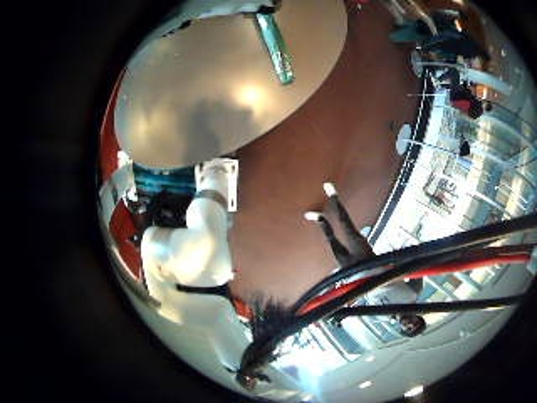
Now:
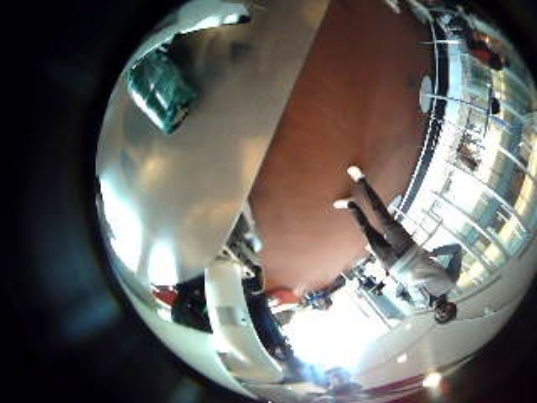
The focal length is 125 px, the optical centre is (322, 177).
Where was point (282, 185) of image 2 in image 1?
[266, 181]
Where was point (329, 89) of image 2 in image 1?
[323, 117]
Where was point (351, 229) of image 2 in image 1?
[317, 248]
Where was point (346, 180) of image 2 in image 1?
[320, 194]
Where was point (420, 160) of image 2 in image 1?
[391, 196]
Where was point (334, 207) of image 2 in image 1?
[305, 218]
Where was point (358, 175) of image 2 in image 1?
[331, 192]
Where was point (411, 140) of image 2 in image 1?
[384, 176]
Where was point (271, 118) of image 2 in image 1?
[303, 98]
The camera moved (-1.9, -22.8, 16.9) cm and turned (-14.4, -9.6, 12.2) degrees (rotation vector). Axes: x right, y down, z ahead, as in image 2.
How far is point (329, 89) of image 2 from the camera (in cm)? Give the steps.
In image 1: (323, 117)
Lens distortion: too large to triangulate
Depth ≈ 81.5 cm
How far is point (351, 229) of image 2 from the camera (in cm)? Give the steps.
In image 1: (317, 248)
Lens distortion: too large to triangulate
Depth ≈ 203.9 cm
